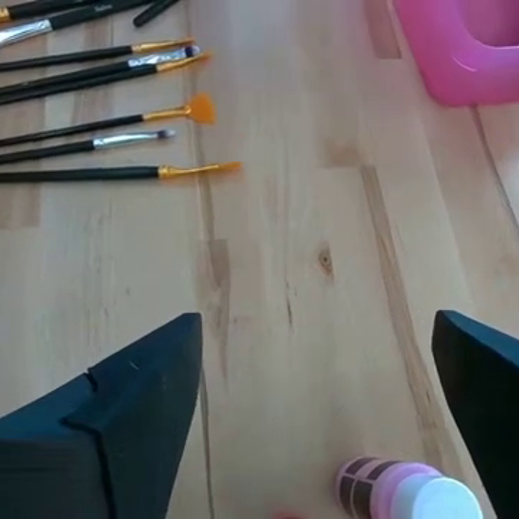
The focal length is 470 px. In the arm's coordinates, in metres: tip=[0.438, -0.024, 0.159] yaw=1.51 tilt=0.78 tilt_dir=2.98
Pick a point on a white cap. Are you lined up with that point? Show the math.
White cap: pixel (402, 493)
Where the gripper would land, going straight down: (274, 407)
Error right in the image ≈ 0.042 m
Error up in the image ≈ -0.038 m
Image right, in the arm's axes = (cos(yaw), sin(yaw)) = (cos(1.51), sin(1.51)) = (0.061, 0.998)
Image up, in the arm's axes = (-sin(yaw), cos(yaw)) = (-0.998, 0.061)
Move = error right * image right + error up * image up = 0.042 * (0.061, 0.998) + (-0.038) * (-0.998, 0.061) = (0.040, 0.040) m
Goal = tip + move = (0.438, -0.024) + (0.040, 0.040) = (0.478, 0.016) m
Length of the move = sqrt(0.040^2 + 0.040^2) = 0.057 m
Lined up (within 0.02 m)? 0.057 >= 0.02, so no
